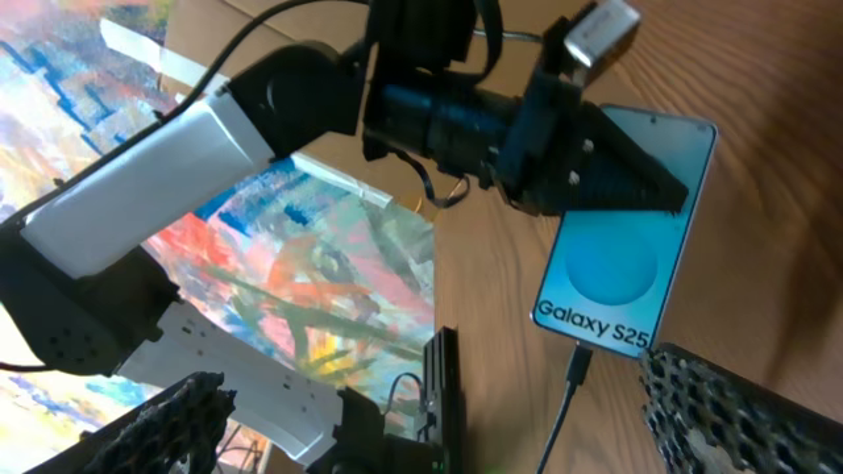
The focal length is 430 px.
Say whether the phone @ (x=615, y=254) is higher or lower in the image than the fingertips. In the image, the phone @ (x=615, y=254) appears higher than the fingertips.
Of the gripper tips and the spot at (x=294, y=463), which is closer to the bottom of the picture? The spot at (x=294, y=463) is nearer the bottom of the picture than the gripper tips.
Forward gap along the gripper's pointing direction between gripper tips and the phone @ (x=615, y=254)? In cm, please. It's 15.1 centimeters.
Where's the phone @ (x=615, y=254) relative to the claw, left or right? right
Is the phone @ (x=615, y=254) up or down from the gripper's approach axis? Go down.
